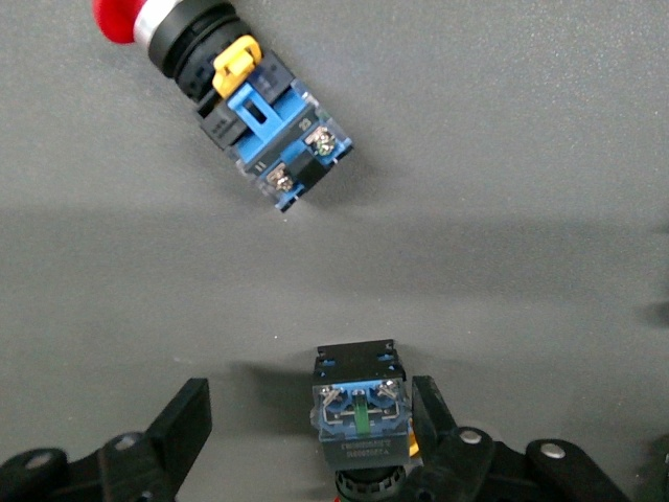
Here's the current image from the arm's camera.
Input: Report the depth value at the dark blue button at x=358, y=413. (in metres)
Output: Approx. 0.147 metres
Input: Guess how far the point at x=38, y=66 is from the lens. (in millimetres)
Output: Approx. 142 millimetres
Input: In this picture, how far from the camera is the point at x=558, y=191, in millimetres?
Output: Approx. 152 millimetres
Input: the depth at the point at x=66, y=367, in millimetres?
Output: Approx. 177 millimetres
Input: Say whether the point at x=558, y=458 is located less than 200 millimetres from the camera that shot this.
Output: Yes
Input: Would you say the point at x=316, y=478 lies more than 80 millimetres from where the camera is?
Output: Yes
